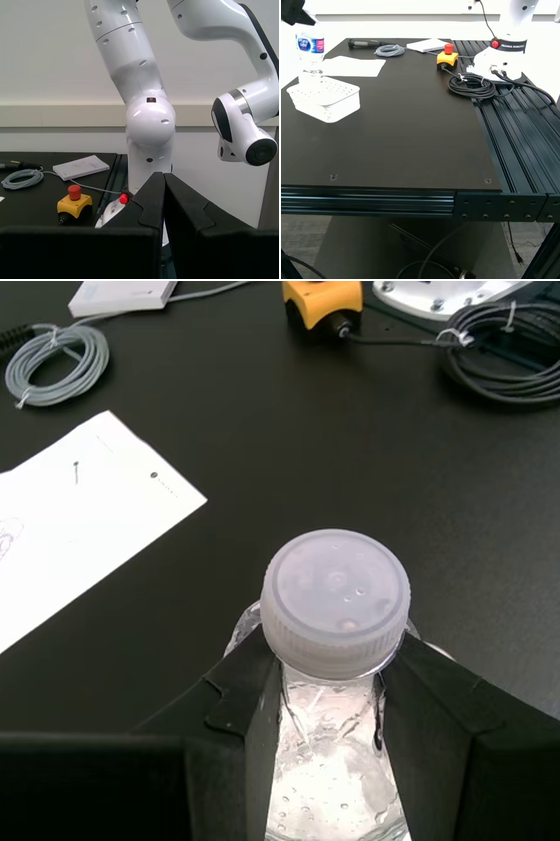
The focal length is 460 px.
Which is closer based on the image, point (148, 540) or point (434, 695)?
point (434, 695)

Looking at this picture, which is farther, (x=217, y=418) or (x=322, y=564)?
(x=217, y=418)

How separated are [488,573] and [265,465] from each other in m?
0.233

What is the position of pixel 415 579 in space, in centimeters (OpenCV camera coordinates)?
(11.1, 1.5, 37.2)

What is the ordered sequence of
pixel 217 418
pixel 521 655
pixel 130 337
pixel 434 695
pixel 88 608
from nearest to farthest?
1. pixel 434 695
2. pixel 521 655
3. pixel 88 608
4. pixel 217 418
5. pixel 130 337

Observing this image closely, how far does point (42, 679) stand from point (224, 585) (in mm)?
166

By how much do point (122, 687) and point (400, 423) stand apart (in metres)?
0.365

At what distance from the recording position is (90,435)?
52.6cm

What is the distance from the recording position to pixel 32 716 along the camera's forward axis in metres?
0.353

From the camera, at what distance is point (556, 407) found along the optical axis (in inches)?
17.82

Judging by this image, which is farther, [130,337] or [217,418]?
[130,337]

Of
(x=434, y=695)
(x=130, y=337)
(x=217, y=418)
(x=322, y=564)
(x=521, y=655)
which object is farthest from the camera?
(x=130, y=337)

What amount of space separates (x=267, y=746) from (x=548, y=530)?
0.386 metres

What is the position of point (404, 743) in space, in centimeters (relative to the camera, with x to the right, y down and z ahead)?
(2.2, 3.3, 8.1)

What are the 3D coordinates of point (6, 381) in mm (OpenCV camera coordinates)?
(-351, -230, 580)

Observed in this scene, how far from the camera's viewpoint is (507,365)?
0.494 metres

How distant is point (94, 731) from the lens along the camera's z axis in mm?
340

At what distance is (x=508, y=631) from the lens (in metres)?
0.338

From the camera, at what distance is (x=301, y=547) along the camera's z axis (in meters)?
0.092

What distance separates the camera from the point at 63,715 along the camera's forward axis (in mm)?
350

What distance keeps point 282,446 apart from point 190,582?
17.7 cm

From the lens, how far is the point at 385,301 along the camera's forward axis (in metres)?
0.588

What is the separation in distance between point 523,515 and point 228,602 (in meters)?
0.265
